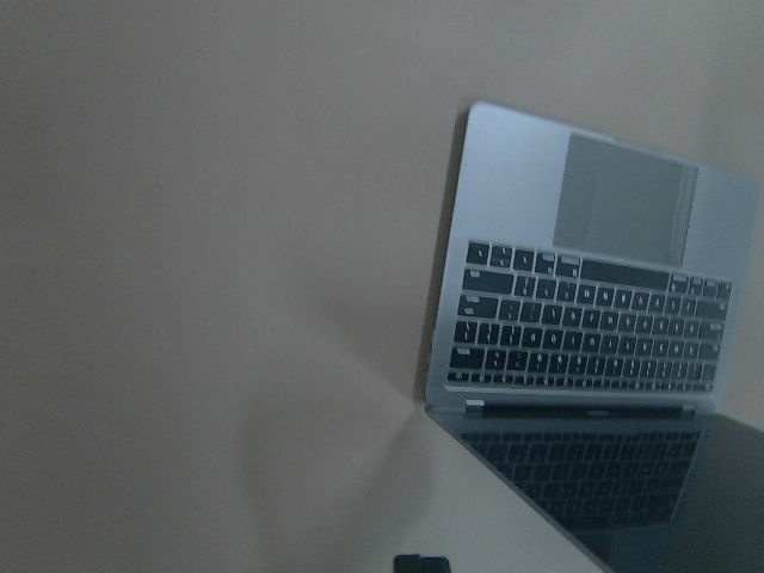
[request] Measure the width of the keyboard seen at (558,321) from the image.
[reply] approximately 3.9 inches
